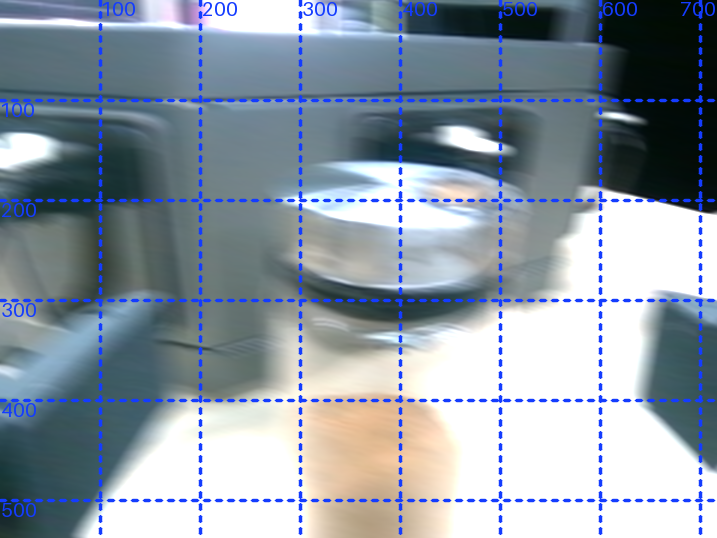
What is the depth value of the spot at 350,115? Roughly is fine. Its depth is about 177mm.
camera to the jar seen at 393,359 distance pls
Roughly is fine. 102mm or so.
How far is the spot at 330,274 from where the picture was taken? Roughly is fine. Roughly 99mm from the viewpoint.
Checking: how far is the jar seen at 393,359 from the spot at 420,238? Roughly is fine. About 26mm apart.
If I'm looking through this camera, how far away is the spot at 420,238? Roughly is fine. Around 94mm.
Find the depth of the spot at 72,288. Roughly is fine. The depth is 181mm.
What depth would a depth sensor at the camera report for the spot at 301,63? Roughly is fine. The camera is 161mm from the spot at 301,63.
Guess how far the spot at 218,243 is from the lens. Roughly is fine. Close to 170mm.
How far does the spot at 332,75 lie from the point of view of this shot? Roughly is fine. It's 168mm away.
